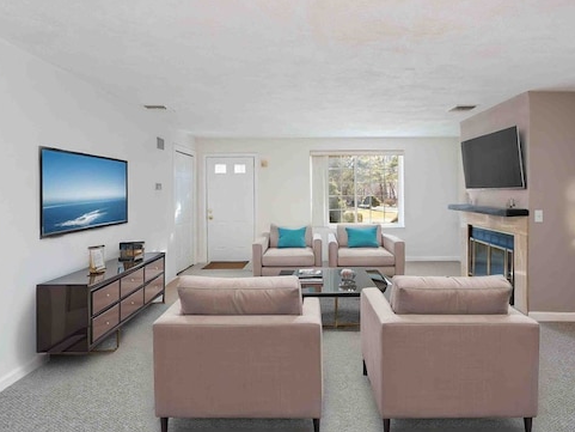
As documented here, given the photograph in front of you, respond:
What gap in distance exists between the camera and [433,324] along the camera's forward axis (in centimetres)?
216

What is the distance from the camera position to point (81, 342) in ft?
10.7

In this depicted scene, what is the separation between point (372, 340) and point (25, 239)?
8.62ft

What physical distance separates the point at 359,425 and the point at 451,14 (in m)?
2.47

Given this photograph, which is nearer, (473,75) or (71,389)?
(71,389)

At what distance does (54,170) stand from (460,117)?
4953 mm

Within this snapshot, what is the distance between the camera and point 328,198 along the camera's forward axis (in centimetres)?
782

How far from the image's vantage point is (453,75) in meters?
3.58

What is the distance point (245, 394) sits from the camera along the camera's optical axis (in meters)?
2.26

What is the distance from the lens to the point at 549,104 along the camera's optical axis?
163 inches

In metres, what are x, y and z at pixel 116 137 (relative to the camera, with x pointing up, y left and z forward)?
(0.87, 1.86, 4.55)

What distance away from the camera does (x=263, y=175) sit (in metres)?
7.73

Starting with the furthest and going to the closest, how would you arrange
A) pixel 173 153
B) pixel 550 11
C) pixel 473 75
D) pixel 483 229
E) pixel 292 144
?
pixel 292 144, pixel 173 153, pixel 483 229, pixel 473 75, pixel 550 11

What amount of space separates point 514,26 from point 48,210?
3.66 meters

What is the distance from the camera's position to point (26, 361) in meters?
3.26

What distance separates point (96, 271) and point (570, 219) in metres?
4.72

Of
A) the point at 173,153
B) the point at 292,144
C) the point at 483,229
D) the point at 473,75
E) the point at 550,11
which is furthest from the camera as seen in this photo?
the point at 292,144

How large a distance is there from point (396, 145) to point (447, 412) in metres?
6.05

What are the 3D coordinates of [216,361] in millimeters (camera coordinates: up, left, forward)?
(-784, 376, 2253)

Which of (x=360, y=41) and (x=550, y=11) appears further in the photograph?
(x=360, y=41)

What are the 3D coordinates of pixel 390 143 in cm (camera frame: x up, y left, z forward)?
(138, -195, 759)

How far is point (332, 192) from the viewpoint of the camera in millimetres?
7835
